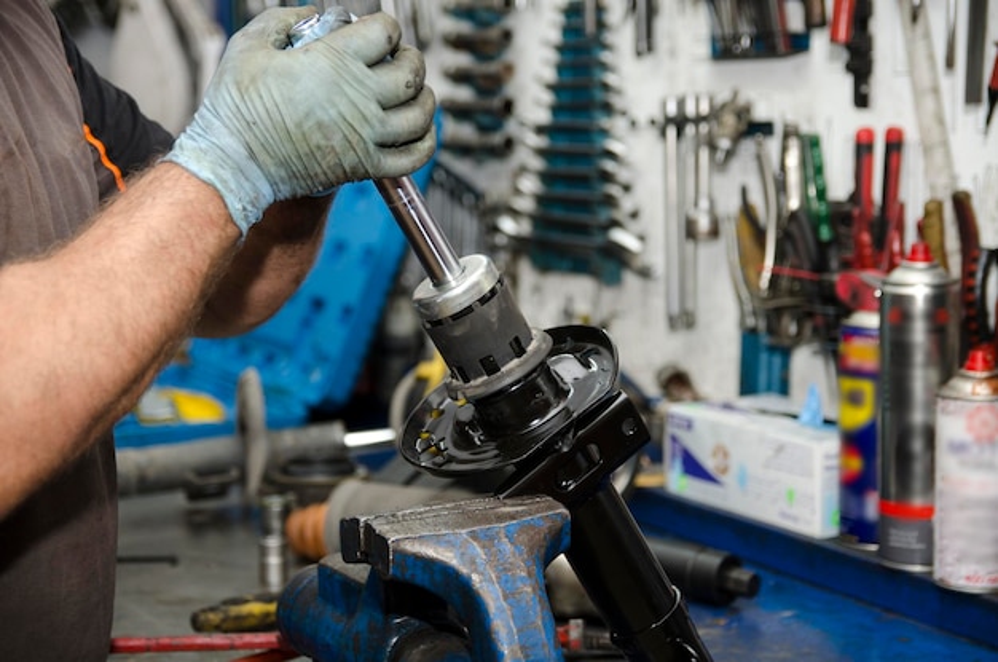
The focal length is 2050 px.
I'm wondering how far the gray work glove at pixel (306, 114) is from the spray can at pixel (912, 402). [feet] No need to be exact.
2 ft
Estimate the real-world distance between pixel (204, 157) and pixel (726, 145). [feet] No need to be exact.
3 ft
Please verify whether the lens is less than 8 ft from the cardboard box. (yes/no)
yes
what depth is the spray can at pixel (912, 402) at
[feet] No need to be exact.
5 ft
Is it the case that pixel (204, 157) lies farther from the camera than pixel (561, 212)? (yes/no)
no
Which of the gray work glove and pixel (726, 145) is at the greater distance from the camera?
pixel (726, 145)
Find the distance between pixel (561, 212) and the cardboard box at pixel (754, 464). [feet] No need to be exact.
2 ft
